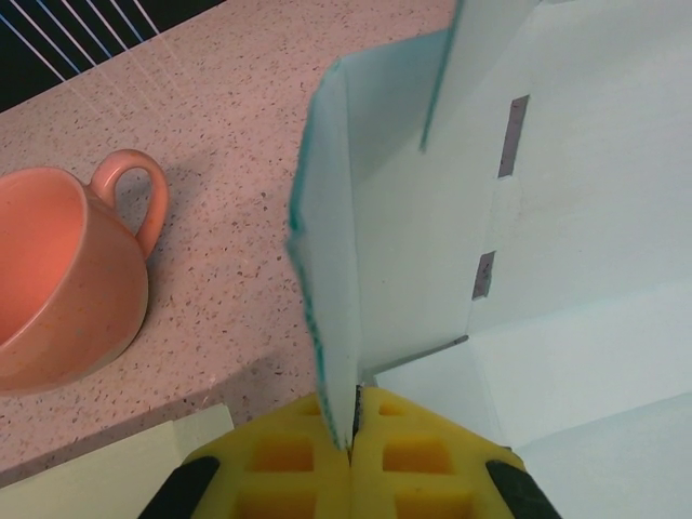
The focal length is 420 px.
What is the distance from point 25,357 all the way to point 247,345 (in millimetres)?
97

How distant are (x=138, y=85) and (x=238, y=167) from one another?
0.574 feet

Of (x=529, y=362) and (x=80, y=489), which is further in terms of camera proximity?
(x=80, y=489)

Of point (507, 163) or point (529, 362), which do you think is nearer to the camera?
point (507, 163)

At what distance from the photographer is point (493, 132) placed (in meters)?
0.095

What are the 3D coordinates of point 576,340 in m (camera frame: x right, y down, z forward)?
(0.087, 0.031, 0.158)

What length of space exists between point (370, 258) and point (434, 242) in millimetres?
19

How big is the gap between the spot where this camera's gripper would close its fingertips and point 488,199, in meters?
0.063

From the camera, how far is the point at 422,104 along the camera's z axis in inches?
3.25

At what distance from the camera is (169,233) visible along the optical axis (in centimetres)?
28.5

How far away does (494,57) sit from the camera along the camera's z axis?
83 millimetres

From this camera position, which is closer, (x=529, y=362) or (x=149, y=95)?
(x=529, y=362)

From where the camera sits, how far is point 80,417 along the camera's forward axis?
235 mm

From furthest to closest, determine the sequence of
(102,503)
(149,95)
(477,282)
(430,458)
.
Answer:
(149,95), (102,503), (477,282), (430,458)

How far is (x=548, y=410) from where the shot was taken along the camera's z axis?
15.2cm

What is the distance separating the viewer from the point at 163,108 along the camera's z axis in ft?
1.174

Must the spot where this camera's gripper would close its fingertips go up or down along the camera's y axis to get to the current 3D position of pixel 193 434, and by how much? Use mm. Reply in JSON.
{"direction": "down", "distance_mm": 43}

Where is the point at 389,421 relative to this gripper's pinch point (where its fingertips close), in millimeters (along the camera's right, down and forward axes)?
(6, -6, -19)

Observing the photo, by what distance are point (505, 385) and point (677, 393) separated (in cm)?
6.9

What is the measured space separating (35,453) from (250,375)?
5.22 inches

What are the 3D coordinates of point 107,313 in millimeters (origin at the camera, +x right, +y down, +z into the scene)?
(-118, 27, 207)

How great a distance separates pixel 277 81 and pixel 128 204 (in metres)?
0.148

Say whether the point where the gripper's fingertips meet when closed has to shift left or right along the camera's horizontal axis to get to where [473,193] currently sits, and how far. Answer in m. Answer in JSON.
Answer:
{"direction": "right", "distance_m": 0.030}

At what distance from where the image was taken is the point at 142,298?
23.6cm

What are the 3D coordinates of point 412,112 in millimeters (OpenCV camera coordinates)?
(13, -29, 83)

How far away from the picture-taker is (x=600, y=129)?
0.347 ft

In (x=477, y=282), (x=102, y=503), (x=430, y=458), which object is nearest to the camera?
(x=430, y=458)
